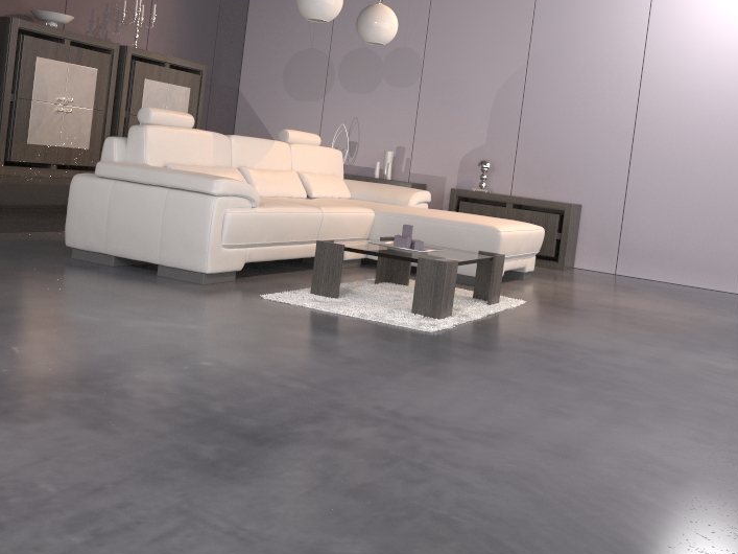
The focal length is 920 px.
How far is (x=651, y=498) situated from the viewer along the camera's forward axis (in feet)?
7.28

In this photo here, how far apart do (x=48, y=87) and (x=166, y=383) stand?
4509 millimetres

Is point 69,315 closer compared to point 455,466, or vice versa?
point 455,466

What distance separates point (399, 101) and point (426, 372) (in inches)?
225

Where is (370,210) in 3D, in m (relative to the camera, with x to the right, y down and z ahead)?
(0.01, -0.44, 6.07)

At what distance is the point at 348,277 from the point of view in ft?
18.2

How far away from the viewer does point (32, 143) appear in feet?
21.4

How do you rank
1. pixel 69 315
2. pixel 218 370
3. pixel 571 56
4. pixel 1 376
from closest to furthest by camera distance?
pixel 1 376
pixel 218 370
pixel 69 315
pixel 571 56

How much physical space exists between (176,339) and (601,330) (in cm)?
230

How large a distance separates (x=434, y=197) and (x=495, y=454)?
6224mm

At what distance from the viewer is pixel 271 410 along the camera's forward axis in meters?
2.57

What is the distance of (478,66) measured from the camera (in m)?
8.25

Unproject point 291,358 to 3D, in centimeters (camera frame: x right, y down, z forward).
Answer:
(-27, 28, 323)

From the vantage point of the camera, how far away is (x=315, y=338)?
3.62 metres

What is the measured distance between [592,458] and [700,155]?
5.64 m

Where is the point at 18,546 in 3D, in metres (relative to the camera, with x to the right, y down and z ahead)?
(-0.58, 0.44, 1.59)

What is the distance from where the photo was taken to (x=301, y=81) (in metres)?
9.04

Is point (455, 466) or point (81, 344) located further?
point (81, 344)

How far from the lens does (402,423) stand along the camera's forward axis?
2587 mm

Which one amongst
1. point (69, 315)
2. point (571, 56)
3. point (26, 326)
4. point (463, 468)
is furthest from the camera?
point (571, 56)

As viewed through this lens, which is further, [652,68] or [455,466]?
[652,68]

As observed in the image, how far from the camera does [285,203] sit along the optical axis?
17.4ft

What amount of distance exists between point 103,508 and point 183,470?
264 millimetres
